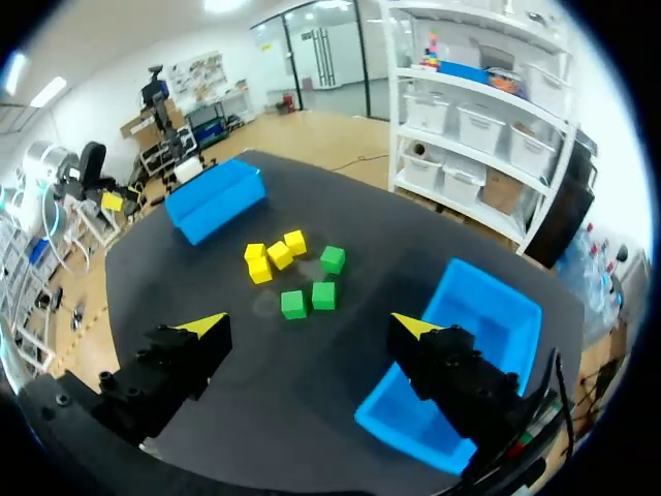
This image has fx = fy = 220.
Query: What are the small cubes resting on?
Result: The dark tabletop
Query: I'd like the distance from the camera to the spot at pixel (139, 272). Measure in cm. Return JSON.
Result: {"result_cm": 40.2}
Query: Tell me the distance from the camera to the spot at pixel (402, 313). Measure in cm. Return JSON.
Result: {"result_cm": 28.2}
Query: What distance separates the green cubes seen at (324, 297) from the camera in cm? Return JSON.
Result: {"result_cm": 28.9}
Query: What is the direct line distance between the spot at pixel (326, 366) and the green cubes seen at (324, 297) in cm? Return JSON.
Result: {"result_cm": 9.5}
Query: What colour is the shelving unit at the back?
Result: White
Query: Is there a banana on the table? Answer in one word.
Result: No
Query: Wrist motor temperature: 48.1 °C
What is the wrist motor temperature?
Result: 48.1 °C
